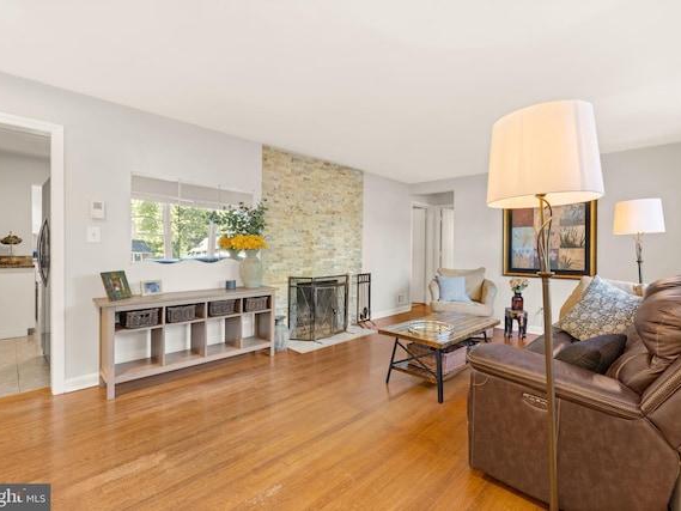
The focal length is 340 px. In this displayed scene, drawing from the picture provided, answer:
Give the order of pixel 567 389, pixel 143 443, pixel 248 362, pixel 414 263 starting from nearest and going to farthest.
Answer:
pixel 567 389, pixel 143 443, pixel 248 362, pixel 414 263

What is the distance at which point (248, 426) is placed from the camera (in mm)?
2302

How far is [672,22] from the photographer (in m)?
1.77

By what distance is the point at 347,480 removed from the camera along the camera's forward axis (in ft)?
5.79

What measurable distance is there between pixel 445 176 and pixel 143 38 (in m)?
4.69

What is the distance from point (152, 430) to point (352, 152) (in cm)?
359

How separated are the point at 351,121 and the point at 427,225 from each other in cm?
435

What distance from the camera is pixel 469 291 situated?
489 centimetres

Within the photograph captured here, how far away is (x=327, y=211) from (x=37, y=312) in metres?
4.84

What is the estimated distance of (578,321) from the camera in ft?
8.04

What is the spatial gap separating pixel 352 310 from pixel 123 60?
4.11 m

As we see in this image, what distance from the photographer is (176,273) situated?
11.4 ft

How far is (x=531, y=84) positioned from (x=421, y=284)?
5.19m

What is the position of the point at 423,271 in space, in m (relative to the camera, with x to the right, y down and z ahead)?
(1.79, 0.34, 7.28)

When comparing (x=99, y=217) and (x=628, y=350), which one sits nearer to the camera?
(x=628, y=350)

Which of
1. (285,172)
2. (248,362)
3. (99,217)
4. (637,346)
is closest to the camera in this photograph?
(637,346)

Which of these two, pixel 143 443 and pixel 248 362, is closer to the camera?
pixel 143 443

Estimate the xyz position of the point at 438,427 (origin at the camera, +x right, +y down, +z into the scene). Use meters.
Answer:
(0.67, 1.17, 2.28)

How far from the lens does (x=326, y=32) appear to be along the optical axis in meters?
1.97

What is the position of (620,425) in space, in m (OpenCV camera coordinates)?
(1.09, 0.66, 1.29)

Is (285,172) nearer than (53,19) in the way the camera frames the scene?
No

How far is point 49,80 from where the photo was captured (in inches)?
105

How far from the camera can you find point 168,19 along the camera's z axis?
6.29 feet
